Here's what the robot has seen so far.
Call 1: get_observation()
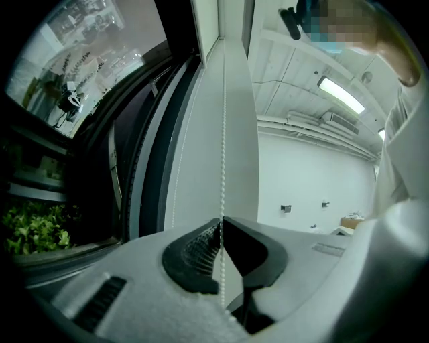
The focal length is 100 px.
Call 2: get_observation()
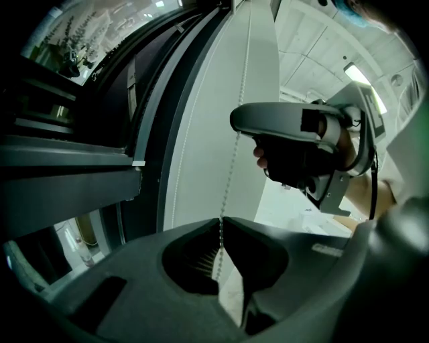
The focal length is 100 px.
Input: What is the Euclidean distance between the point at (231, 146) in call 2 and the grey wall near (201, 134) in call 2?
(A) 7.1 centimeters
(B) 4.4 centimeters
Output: A
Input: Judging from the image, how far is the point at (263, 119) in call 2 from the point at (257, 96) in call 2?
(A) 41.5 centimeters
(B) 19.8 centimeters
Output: B
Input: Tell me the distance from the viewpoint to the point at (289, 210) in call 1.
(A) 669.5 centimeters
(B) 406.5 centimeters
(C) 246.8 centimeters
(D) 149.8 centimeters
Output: D
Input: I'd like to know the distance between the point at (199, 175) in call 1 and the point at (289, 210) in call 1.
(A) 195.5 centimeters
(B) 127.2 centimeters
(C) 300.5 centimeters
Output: A
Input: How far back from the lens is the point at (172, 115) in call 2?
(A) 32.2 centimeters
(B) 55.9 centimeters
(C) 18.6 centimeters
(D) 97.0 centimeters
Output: C
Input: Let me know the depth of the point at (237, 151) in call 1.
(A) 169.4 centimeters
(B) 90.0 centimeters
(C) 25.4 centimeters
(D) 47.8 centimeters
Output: C
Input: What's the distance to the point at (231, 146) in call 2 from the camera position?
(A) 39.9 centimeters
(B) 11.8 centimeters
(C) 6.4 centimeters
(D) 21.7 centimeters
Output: D
